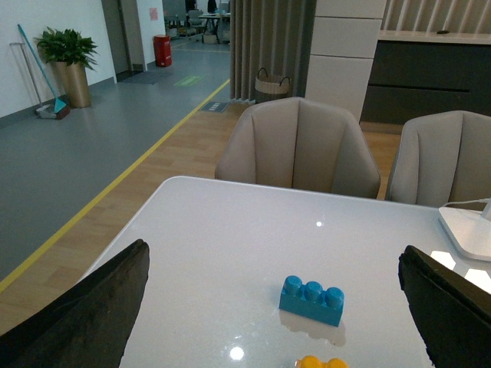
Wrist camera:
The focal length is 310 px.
Operator: Depth estimate for the blue brick, please.
A) 17.8 inches
B) 36.0 inches
Robot: A
Operator: Looking at this picture, how long is the blue brick?
A) 3.6 inches
B) 2.0 inches
Robot: A
Operator: The blue brick — how wide is it in reality?
A) 2.2 inches
B) 1.5 inches
Robot: A
